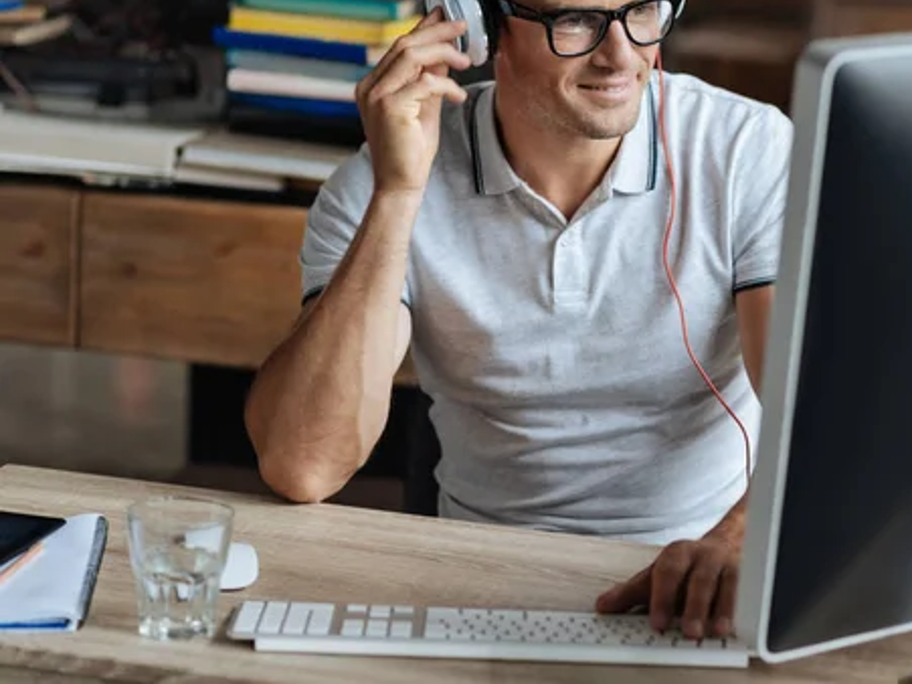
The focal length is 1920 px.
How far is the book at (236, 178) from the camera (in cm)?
287.1
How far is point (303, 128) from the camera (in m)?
2.889
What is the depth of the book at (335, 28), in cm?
283.4
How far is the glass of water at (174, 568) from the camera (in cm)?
133.9
